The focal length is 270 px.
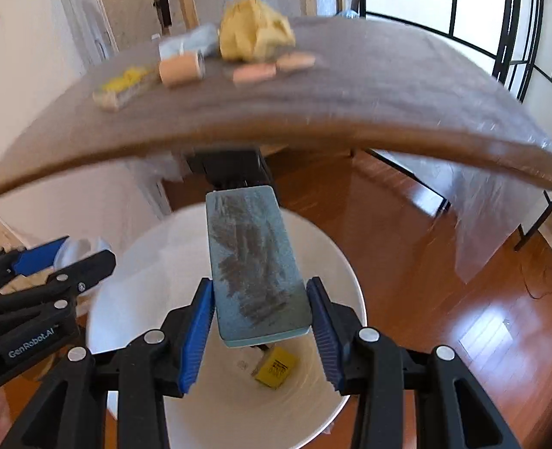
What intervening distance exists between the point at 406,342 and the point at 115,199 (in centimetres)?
121.2

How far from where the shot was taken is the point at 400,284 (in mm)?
1168

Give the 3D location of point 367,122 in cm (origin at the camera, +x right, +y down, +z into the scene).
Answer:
(5.6, -6.1, 14.6)

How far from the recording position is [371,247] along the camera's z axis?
1.319 m

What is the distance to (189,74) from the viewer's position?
0.204 metres

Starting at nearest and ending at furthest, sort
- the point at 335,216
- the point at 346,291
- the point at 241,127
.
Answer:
the point at 241,127 < the point at 346,291 < the point at 335,216

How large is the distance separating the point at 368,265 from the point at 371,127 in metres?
1.213

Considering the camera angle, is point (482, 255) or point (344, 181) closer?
point (482, 255)

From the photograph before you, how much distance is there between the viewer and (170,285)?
0.338 meters

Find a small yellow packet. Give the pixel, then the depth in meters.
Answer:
(277, 368), 0.381 meters

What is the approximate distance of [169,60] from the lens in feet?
0.643

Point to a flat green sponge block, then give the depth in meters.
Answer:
(253,260), 0.123 meters

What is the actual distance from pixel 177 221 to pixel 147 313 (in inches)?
5.23

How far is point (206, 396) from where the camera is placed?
1.073 feet

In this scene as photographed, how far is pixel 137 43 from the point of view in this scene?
1759mm

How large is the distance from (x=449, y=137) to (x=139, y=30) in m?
2.637

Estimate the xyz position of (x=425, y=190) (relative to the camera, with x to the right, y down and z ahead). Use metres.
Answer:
(0.967, -0.218, 1.513)

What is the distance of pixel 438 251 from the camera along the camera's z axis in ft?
4.069

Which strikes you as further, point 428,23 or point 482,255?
point 428,23
